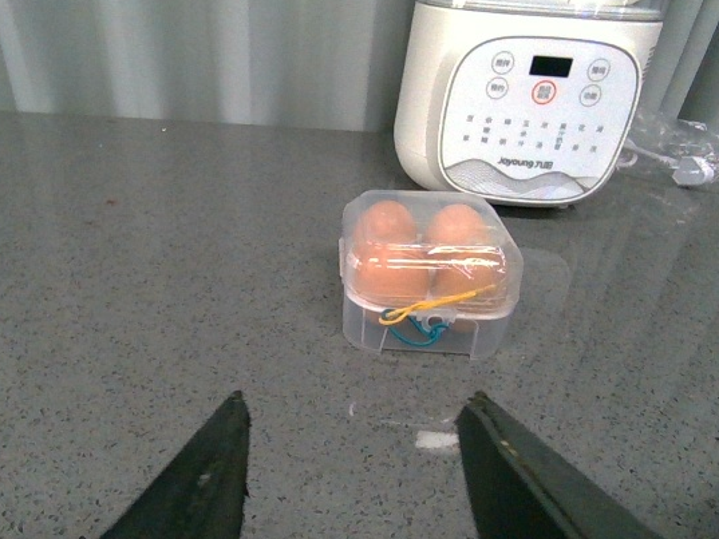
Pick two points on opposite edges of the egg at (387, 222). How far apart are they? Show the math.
Real size: about 3.5 cm
Opposite edges: (358, 222), (415, 222)
Size in the image = 415 - 358 = 57 px
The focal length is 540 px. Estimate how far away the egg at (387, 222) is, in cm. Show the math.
Distance from the camera = focal length * real size / size in the image = 540 * 3.5 / 57 = 33.2 cm
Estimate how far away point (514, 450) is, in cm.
8.1
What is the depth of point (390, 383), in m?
0.29
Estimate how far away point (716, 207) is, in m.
0.54
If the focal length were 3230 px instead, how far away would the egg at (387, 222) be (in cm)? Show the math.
Distance from the camera = focal length * real size / size in the image = 3230 * 3.5 / 57 = 198.3 cm
